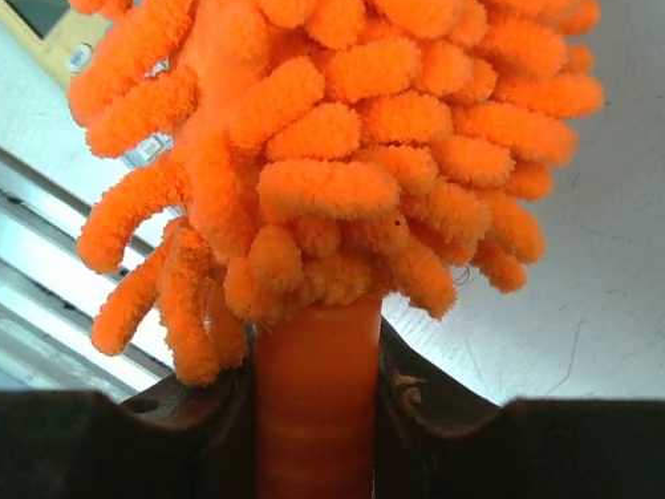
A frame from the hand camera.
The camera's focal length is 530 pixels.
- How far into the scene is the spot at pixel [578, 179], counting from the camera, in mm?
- 209 millimetres
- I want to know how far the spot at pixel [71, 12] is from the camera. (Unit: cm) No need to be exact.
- 19 centimetres
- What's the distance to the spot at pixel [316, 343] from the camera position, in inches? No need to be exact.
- 4 inches
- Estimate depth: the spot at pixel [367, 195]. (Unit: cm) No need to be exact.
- 7 centimetres
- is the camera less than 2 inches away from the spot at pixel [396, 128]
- No
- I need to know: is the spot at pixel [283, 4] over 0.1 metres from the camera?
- No
